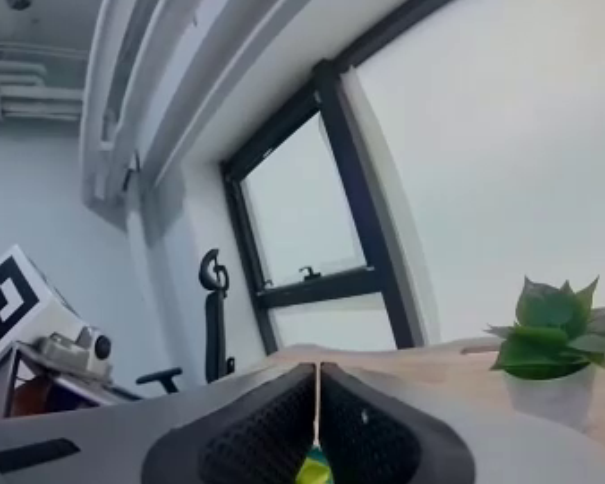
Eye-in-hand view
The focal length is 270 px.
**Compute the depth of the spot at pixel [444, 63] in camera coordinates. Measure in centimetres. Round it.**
74 cm

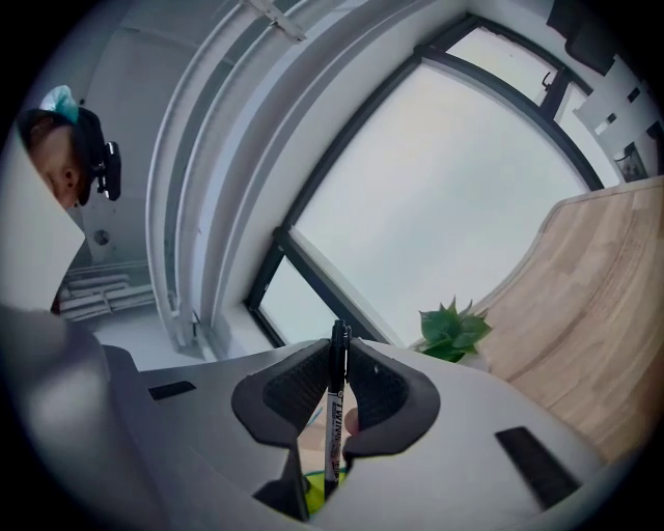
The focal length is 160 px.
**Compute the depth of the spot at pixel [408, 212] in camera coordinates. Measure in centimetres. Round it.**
79 cm

